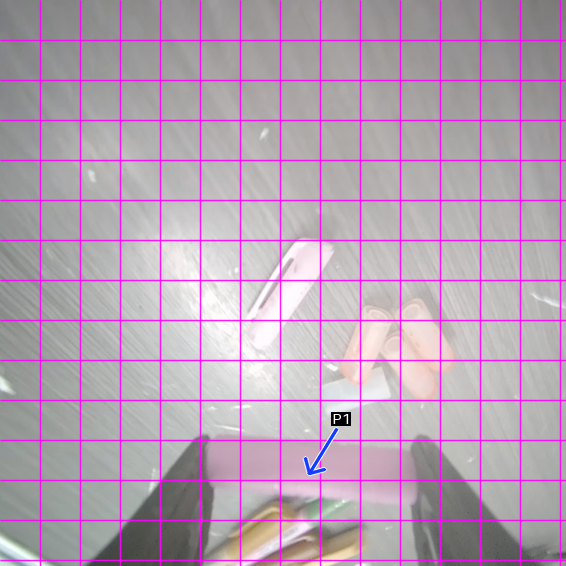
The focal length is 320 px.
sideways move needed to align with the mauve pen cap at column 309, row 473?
Best guess: 1 mm right.

